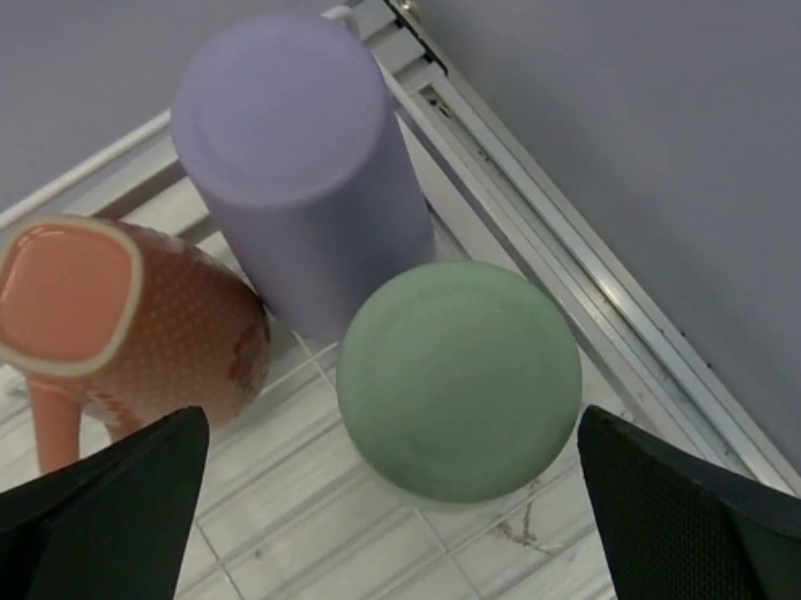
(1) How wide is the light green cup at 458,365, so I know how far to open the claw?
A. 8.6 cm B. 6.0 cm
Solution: B
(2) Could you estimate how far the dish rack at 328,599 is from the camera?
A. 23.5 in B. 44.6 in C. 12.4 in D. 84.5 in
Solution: C
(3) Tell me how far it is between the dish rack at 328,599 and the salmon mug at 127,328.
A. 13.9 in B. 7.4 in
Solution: B
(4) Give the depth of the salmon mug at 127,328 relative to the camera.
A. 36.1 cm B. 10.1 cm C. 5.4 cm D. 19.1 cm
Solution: D
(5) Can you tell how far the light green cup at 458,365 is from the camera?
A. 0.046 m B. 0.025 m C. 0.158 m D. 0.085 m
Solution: C
